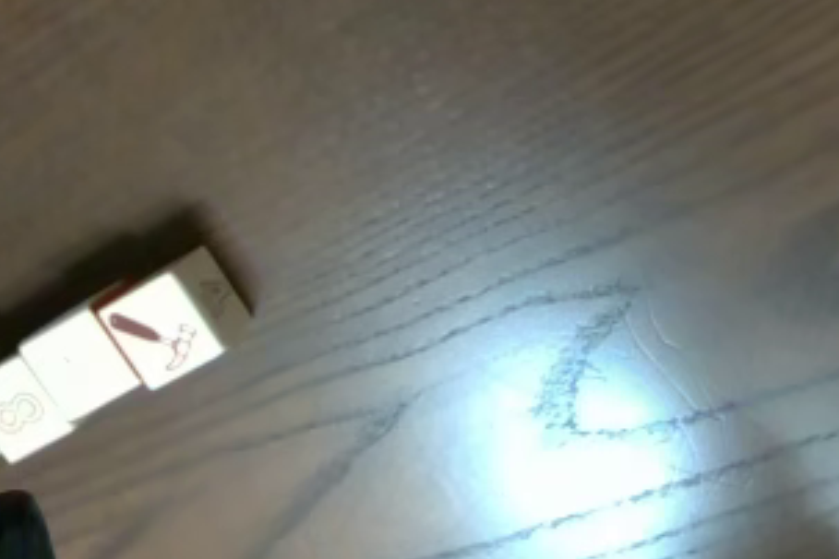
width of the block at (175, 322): 1.5 inches
